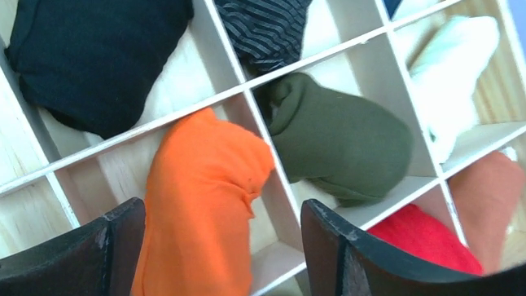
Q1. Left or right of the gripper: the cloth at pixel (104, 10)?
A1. left

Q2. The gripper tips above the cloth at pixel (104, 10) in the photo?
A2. No.

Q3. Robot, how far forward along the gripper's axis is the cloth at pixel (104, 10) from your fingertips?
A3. That'd be 3.3 inches.

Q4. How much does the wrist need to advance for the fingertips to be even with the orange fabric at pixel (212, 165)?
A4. 1.1 inches along the approach axis.

